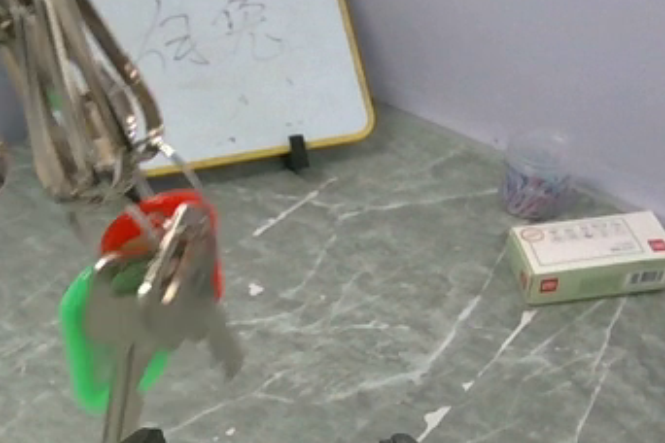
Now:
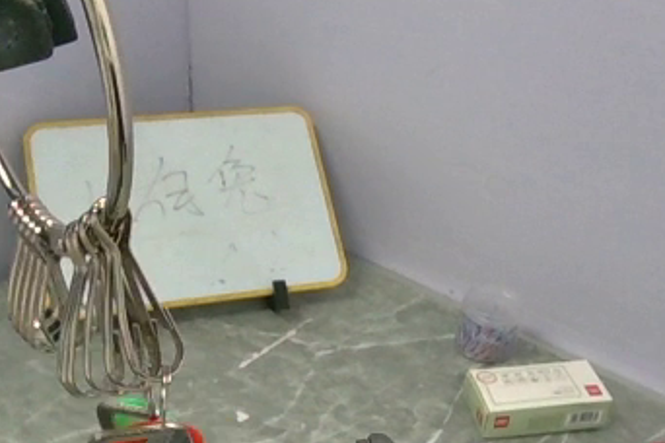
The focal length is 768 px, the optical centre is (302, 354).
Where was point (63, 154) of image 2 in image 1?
hidden
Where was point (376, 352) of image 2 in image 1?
[407, 212]
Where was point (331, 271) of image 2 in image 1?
[356, 122]
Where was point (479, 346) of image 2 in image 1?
[525, 200]
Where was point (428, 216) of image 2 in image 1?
[468, 52]
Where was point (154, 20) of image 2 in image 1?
out of view
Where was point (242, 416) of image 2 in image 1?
[255, 289]
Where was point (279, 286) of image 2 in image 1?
[295, 142]
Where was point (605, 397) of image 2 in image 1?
out of view
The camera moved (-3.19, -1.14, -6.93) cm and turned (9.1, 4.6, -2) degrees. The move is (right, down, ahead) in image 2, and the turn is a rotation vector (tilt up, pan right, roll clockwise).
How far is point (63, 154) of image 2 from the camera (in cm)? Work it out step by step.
Same point in image 1: hidden, so can't triangulate
Depth by eye ≈ 75.8 cm
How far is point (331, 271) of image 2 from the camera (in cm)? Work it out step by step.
Same point in image 1: (356, 122)
Lens distortion: small
With the camera's turn undone = (356, 122) rotated by (-9.1, -4.6, 2) degrees = (299, 251)
Disparity in x = 299 − 331 = -32 px
Pixels from centre = 299 − 302 = -3 px
Depth = (focal length × move right − pixels from centre × move ahead) ÷ disparity = (768 × (-3.19) − (-3) × (-6.93)) ÷ (-32) = (-2449.92 − 20.79) ÷ (-32) = -2470.71 ÷ (-32) = 77.2 cm
